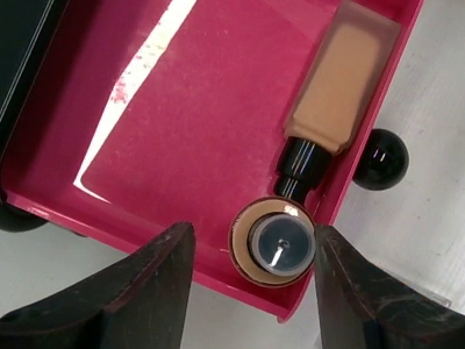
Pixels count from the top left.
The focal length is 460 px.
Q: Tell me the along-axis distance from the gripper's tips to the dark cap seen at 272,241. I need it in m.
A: 0.012 m
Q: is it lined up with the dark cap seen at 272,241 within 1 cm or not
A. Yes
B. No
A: B
